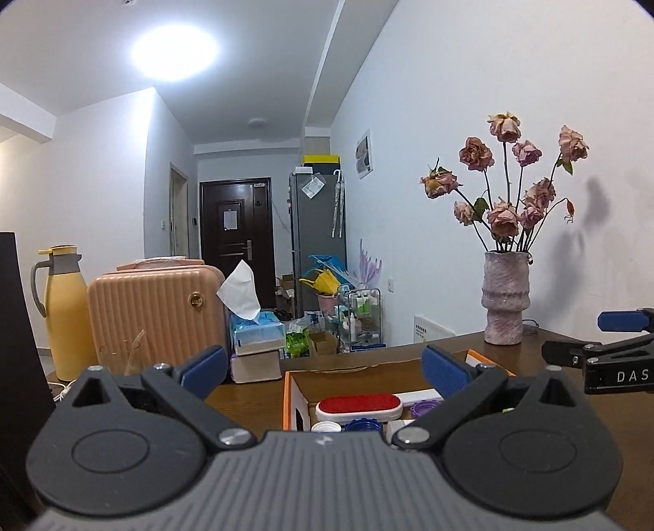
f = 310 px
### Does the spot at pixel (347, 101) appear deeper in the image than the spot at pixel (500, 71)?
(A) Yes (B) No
(A)

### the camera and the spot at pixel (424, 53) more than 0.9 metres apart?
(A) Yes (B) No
(A)

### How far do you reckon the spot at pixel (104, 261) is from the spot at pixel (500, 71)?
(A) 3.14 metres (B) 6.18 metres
(A)

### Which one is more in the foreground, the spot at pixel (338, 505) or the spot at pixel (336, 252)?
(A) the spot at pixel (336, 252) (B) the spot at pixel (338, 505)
(B)

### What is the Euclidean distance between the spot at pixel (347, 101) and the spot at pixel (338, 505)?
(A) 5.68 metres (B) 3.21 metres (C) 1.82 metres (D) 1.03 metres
(B)

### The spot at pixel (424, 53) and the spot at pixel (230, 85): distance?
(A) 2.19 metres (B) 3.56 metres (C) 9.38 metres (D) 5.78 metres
(A)

